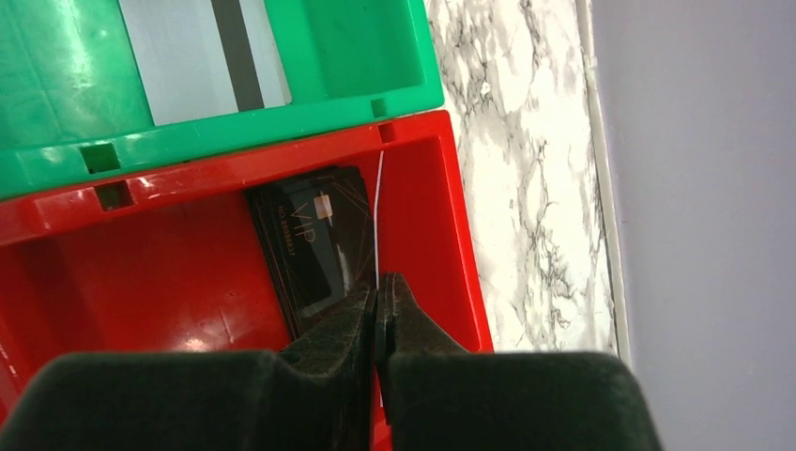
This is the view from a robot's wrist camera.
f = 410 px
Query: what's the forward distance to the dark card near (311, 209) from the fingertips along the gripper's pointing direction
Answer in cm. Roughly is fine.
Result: It's 6 cm.
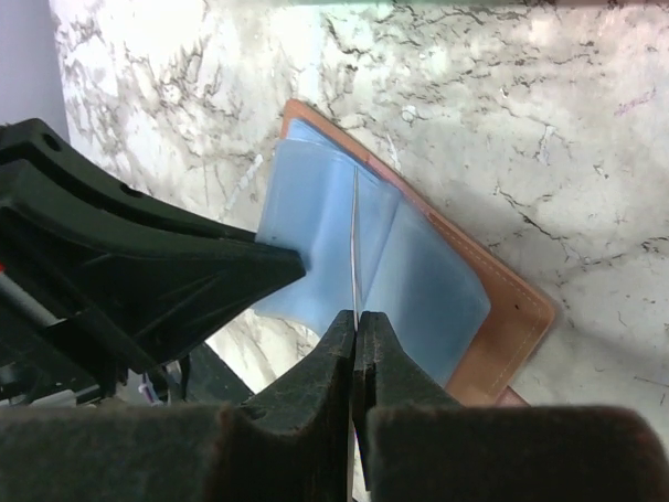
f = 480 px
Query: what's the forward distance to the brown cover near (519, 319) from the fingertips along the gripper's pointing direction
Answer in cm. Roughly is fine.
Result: It's 1 cm.
